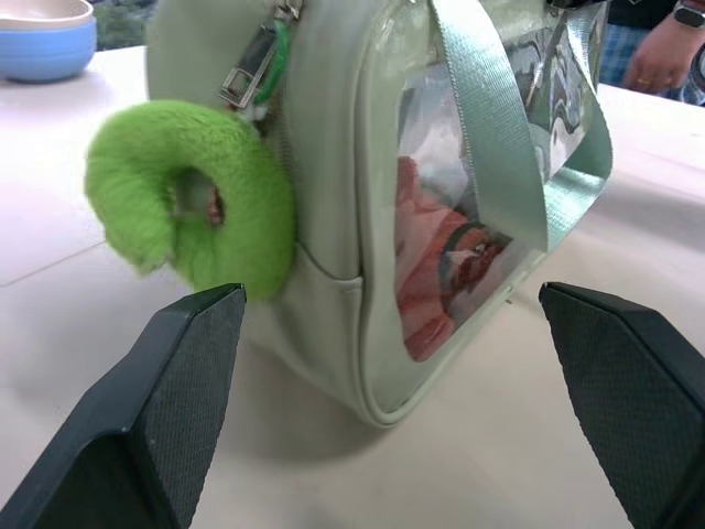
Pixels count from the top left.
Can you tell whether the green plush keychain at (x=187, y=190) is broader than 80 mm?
no
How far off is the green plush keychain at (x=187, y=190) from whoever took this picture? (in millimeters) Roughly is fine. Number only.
124
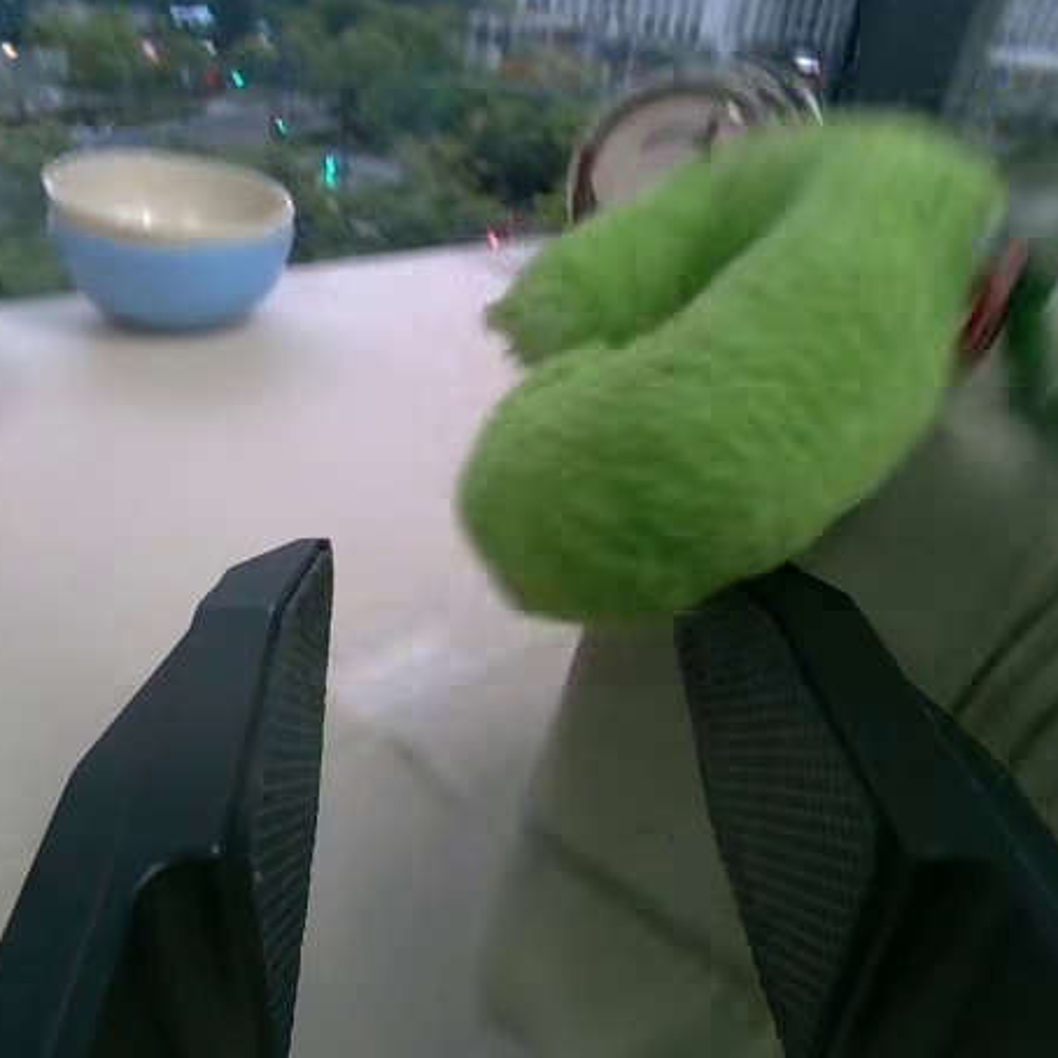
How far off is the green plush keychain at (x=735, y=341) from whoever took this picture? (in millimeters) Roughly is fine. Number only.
74
